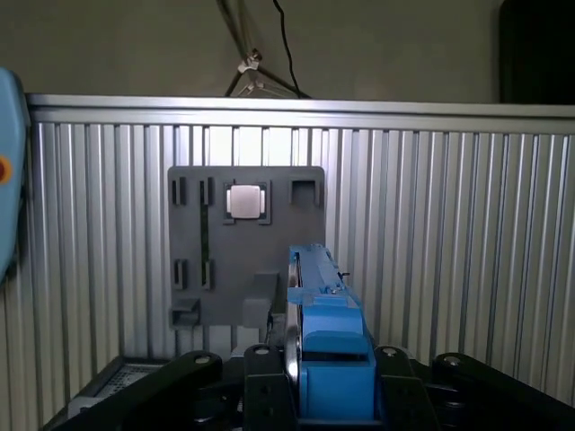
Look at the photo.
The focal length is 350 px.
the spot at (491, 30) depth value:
48 inches
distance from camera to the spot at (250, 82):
43 inches
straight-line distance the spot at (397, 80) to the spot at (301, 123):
36 inches
